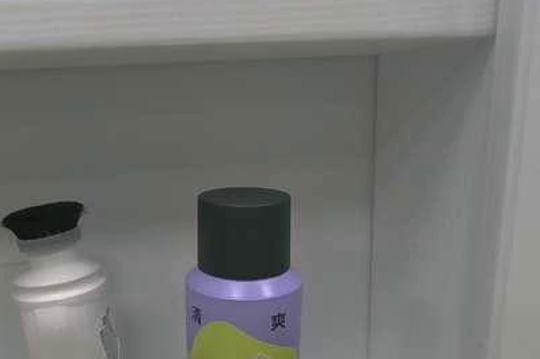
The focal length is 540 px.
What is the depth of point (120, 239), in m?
0.283
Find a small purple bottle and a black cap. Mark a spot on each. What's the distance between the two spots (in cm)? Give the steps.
Small purple bottle: at (243, 287), depth ≈ 18.4 cm
Black cap: at (46, 220), depth ≈ 21.6 cm
Offset in the image plane ≈ 8.2 cm
Depth offset = 21.6 - 18.4 = 3.2 cm
Distance = √(offset in the image plane² + depth offset²) = √(8.2² + 3.2²) = 8.8 cm
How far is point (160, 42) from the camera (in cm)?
17.3
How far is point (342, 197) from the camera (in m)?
0.305
